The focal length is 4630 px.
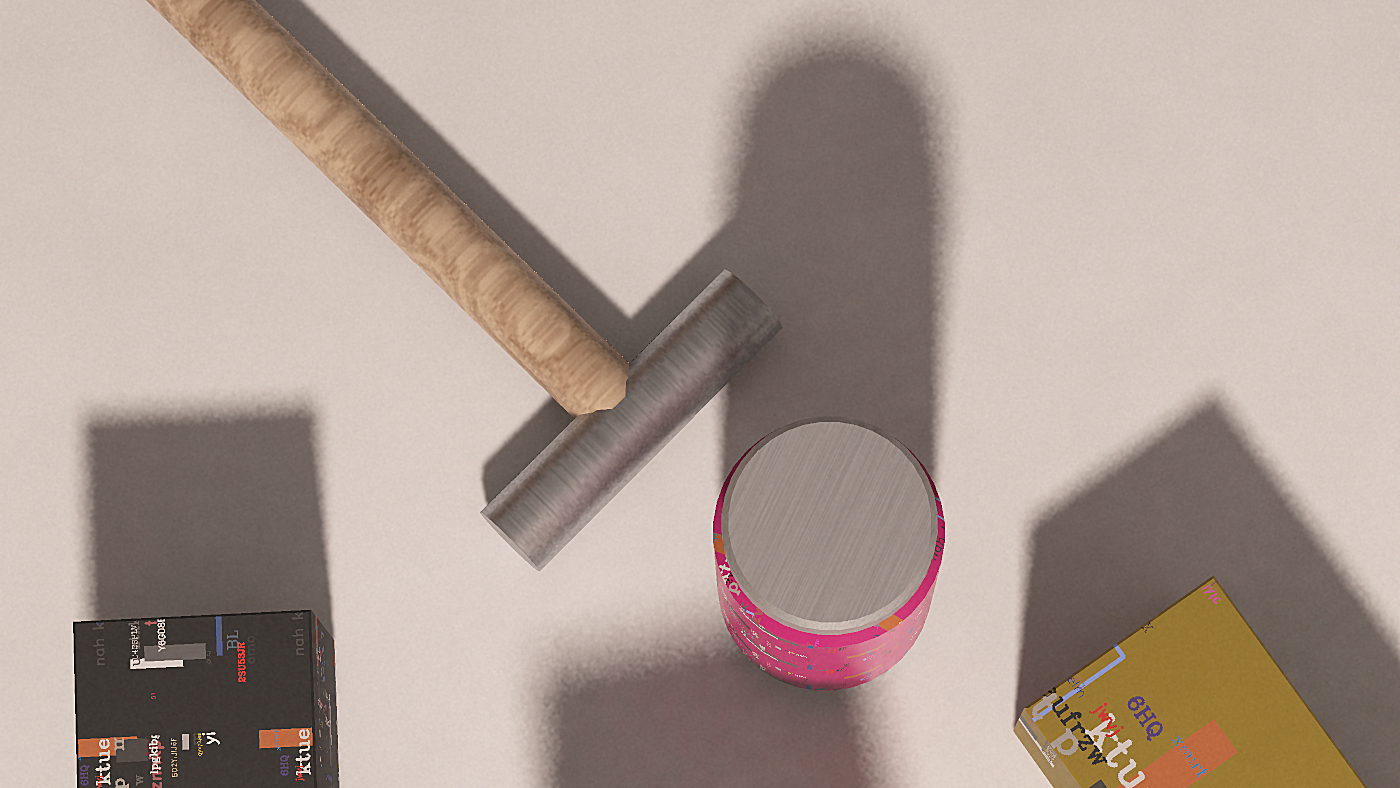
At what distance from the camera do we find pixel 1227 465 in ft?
4.868

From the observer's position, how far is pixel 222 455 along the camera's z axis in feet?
4.887

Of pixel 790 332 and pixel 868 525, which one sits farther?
pixel 790 332

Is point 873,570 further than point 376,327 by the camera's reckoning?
No

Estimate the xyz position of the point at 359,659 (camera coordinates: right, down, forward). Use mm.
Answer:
(-109, 85, 1477)

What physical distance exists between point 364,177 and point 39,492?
0.146 metres

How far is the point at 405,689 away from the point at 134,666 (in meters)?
0.108

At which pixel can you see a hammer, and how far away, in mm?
(493, 286), 1472 mm

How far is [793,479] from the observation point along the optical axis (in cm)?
134.2

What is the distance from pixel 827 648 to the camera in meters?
1.358

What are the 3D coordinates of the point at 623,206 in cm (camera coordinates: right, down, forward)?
(-2.5, -6.1, 150.2)

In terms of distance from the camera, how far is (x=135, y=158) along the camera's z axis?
150.7cm

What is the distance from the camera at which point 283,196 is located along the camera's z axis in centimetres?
150.4

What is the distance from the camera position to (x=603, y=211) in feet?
4.926

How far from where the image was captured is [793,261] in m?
1.498

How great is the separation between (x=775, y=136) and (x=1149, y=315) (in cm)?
13.4

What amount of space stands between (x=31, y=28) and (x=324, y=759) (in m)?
0.270

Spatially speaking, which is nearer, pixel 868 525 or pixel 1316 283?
pixel 868 525
